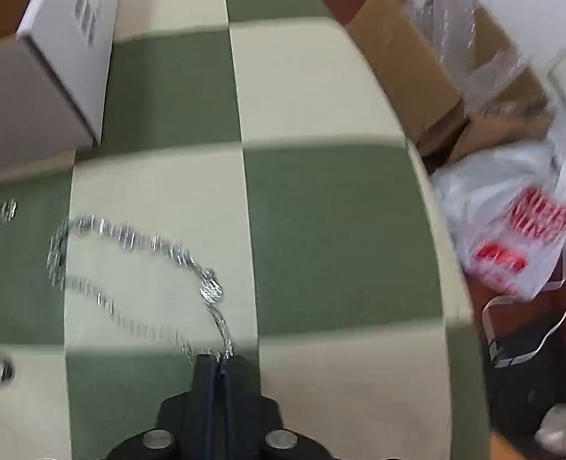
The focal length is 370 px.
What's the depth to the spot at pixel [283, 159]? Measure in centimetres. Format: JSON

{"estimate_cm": 15.3}

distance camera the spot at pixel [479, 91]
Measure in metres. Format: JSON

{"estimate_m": 0.599}

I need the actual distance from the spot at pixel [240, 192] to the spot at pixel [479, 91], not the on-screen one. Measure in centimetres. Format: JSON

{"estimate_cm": 65.6}

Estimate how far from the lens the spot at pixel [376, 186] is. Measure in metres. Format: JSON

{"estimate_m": 0.153}

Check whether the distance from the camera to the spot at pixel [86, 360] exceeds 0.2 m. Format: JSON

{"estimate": false}

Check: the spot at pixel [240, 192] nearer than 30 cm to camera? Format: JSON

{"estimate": true}

